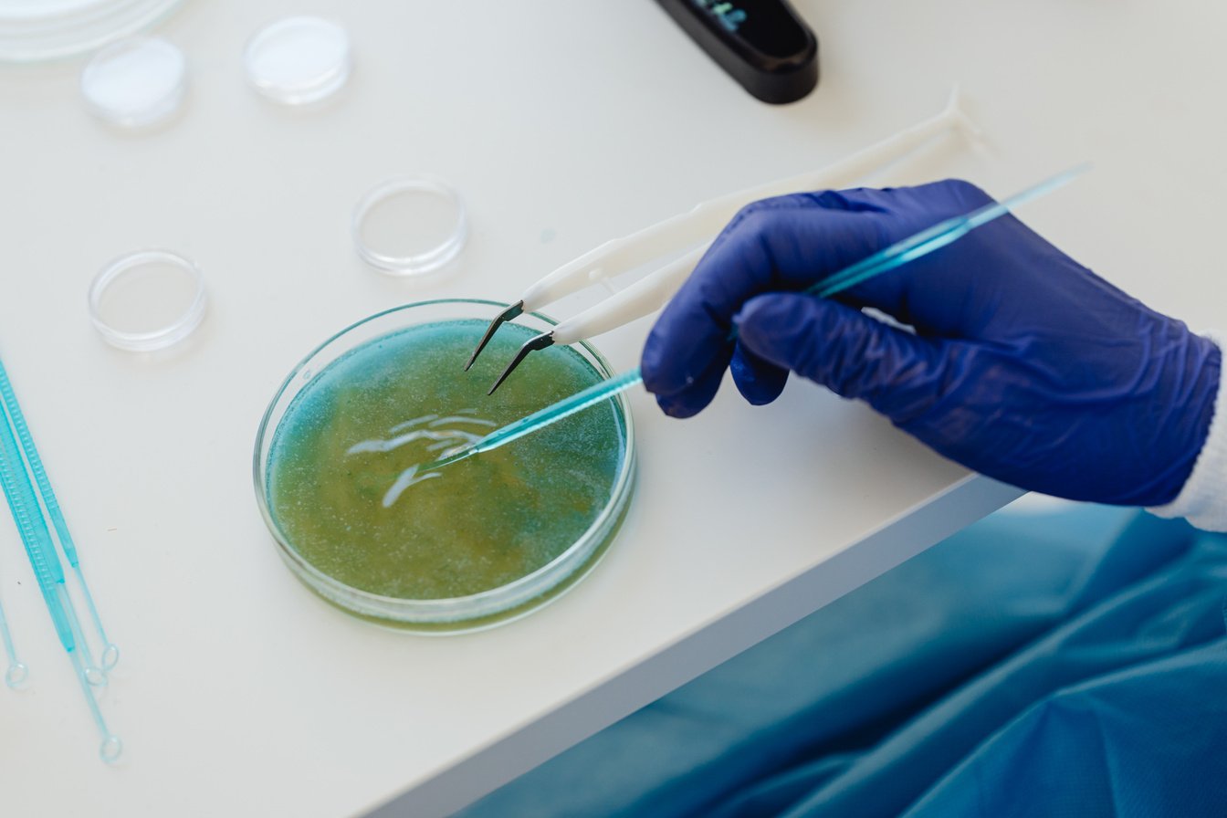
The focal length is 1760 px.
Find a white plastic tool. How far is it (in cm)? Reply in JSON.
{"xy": [682, 238], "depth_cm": 45.8}
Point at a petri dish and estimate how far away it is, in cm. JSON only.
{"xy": [452, 513], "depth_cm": 42.9}
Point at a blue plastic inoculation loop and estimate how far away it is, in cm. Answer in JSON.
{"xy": [821, 288], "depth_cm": 41.7}
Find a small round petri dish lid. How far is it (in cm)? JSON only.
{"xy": [147, 299], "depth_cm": 48.0}
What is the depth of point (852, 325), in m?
0.412
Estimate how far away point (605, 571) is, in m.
0.429
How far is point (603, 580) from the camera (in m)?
0.428
